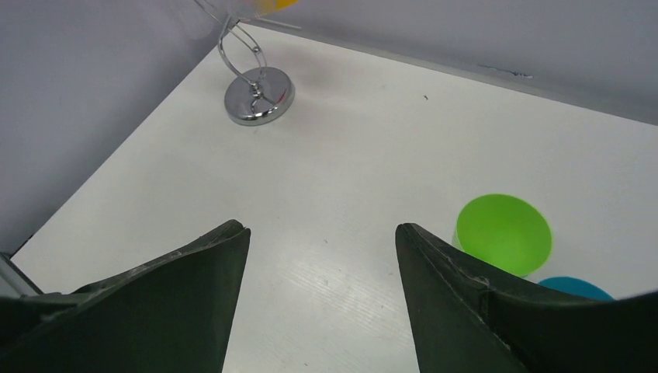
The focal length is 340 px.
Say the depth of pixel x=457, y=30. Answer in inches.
24

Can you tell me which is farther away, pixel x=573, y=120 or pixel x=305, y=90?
pixel x=305, y=90

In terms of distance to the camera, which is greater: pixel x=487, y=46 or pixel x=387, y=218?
pixel x=487, y=46

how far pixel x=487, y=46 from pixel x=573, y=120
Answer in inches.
8

